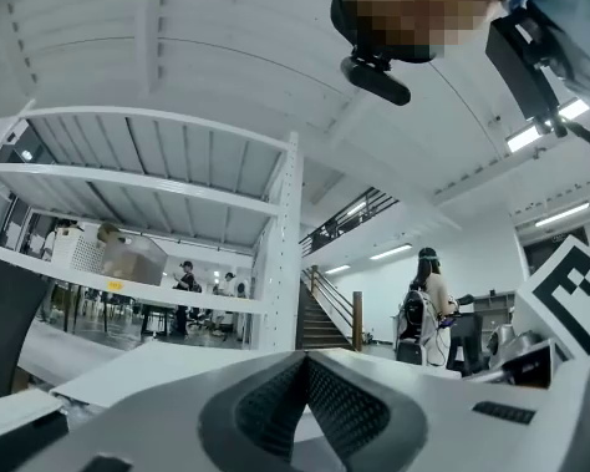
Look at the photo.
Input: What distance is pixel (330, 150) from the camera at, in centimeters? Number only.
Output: 198.2
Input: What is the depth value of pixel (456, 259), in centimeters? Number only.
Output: 298.0
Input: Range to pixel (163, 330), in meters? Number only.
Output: 2.979
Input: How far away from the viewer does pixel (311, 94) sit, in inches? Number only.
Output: 64.2
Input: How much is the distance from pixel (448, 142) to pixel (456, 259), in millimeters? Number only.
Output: 2397
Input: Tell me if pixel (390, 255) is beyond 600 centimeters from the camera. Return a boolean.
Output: false
